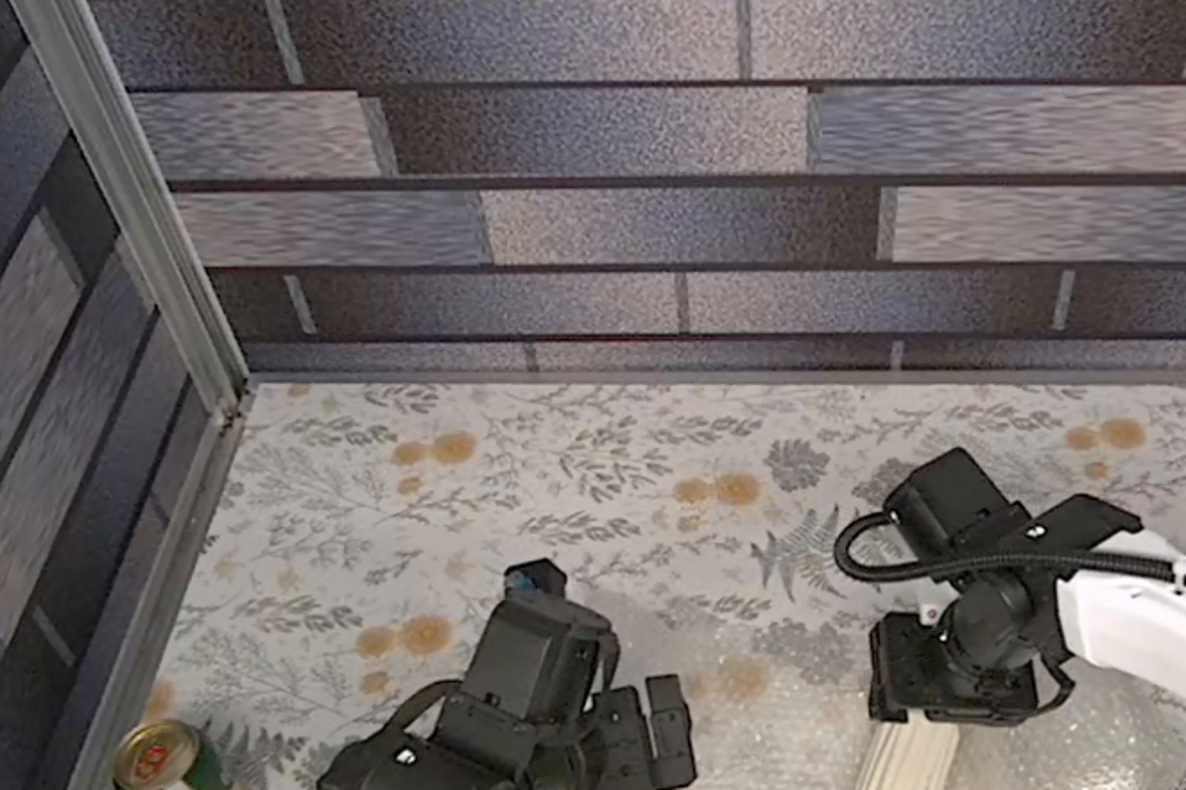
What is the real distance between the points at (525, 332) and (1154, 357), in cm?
60.9
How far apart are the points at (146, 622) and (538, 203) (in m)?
0.498
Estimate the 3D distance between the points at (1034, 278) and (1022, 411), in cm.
12.3
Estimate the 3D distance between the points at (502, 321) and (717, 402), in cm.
21.8
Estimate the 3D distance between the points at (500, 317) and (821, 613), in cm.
42.7
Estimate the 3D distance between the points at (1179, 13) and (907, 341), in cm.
38.2
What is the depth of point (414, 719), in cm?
65.1
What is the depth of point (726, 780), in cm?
97.1
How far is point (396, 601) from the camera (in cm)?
107.8
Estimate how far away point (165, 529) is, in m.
1.190
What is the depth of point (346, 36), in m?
1.001
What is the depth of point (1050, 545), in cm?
68.7
